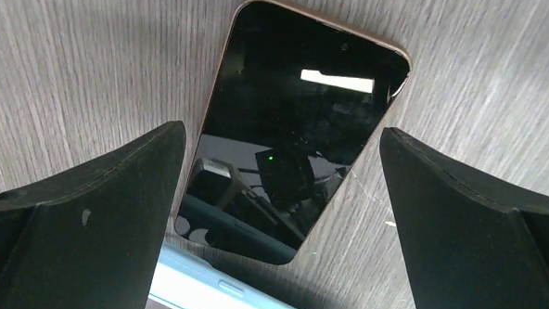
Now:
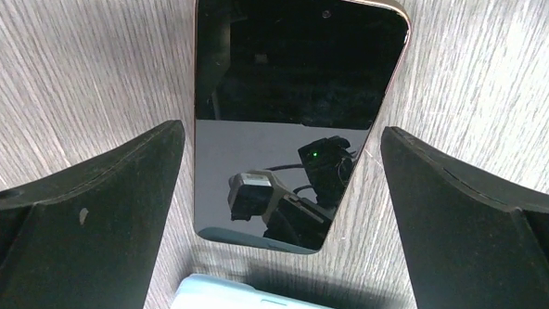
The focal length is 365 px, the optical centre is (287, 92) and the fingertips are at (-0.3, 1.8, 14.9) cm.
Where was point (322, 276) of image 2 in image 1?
[288, 287]
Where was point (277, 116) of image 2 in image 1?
[282, 128]
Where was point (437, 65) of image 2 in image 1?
[426, 102]
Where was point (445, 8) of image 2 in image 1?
[441, 55]
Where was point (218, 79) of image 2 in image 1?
[237, 84]
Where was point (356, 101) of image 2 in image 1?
[354, 125]
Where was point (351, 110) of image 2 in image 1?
[347, 133]
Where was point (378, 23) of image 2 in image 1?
[386, 61]
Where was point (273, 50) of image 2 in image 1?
[292, 69]
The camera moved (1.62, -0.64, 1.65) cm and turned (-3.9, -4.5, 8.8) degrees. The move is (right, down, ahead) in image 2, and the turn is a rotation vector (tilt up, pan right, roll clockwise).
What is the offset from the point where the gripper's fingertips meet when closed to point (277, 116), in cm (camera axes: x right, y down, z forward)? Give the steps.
In image 1: (282, 128)
Lens distortion: small
Corrected for the turn = (282, 128) rotated by (3.9, 4.5, -8.8) degrees = (314, 101)
Parallax in x = 314 - 277 = 37 px
Pixels from centre = 314 - 287 = 27 px
Depth = (focal length * move right - pixels from centre * move ahead) / parallax = (365 * 1.62 - 27 * 1.65) / 37 = (591.3 - 44.55) / 37 = 546.75 / 37 = 14.8 cm
Right of the camera = (x - centre x) * depth / focal length = (277 - 287) * 14.8 / 365 = -0.4 cm
Down from the camera = (y - centre y) * depth / focal length = (116 - 92) * 14.8 / 365 = 1.0 cm
From the fingertips = (right, down, depth) - fingertips = (-0.4, 1.0, 14.8) - (-0.3, 1.8, 14.9) = (-0.1, -0.8, -0.1) cm
Would the fingertips close on that exact spot? maybe
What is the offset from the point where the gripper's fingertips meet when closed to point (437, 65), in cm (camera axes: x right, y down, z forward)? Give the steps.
In image 1: (426, 102)
Lens distortion: small
Corrected for the turn = (426, 102) rotated by (3.9, 4.5, -8.8) degrees = (458, 53)
Parallax in x = 458 - 437 = 21 px
Pixels from centre = 458 - 287 = 171 px
Depth = (focal length * move right - pixels from centre * move ahead) / parallax = (365 * 1.62 - 171 * 1.65) / 21 = (591.3 - 282.15) / 21 = 309.15 / 21 = 14.7 cm
Right of the camera = (x - centre x) * depth / focal length = (437 - 287) * 14.7 / 365 = 6.0 cm
Down from the camera = (y - centre y) * depth / focal length = (65 - 92) * 14.7 / 365 = -1.1 cm
From the fingertips = (right, down, depth) - fingertips = (6.0, -1.1, 14.7) - (-0.3, 1.8, 14.9) = (6.3, -2.9, -0.2) cm
Would the fingertips close on that exact spot? no
